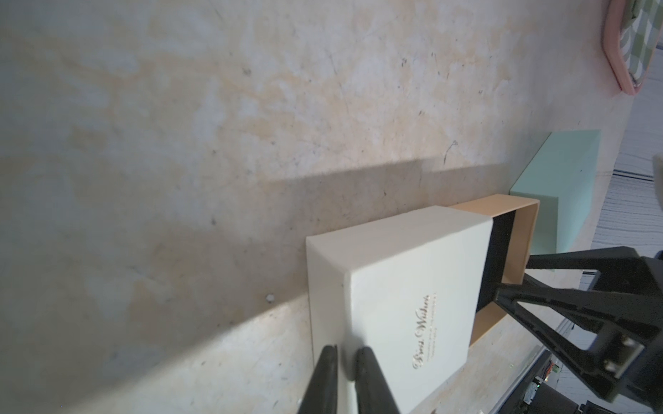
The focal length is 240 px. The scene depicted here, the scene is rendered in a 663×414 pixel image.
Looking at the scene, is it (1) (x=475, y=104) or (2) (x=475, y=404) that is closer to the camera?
(1) (x=475, y=104)

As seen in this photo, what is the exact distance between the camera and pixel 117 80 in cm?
6.5

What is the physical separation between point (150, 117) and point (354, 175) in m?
0.076

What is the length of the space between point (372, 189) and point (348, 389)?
0.264ft

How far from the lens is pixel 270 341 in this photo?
10.5cm

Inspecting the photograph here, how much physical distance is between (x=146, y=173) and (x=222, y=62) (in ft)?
0.126

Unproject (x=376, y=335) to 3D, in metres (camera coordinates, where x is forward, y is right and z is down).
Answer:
(0.087, 0.017, 0.045)

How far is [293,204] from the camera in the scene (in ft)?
0.323

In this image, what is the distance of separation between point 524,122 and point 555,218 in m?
0.077

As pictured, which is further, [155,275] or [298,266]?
[298,266]

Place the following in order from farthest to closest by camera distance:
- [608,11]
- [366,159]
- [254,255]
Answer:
[608,11] > [366,159] > [254,255]

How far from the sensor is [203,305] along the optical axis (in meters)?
0.087

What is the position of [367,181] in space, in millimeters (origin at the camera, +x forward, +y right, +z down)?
(117, 18, -11)

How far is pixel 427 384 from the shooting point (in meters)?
0.115

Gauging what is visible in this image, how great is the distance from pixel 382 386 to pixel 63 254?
0.094m

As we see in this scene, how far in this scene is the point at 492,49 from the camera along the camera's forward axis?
0.152m

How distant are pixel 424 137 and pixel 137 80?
0.406 ft

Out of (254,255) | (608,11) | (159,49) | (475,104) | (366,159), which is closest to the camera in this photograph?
(159,49)

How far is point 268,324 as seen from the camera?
10.3cm

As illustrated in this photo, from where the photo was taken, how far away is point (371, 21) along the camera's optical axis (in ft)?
0.333

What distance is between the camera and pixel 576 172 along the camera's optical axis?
189 millimetres

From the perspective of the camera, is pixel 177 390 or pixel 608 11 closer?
pixel 177 390

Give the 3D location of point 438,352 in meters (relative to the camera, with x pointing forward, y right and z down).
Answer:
(0.115, 0.053, 0.068)
